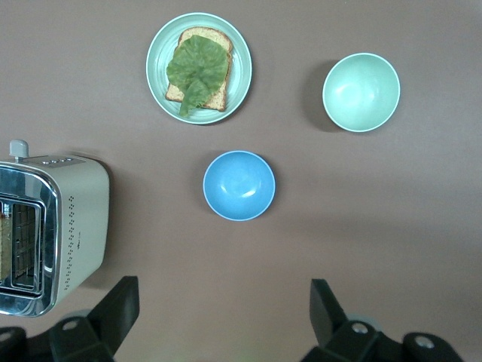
(1) Grasp planning: width of the blue bowl at (238, 185)?
a) 0.081 metres b) 0.048 metres c) 0.138 metres
Solution: c) 0.138 metres
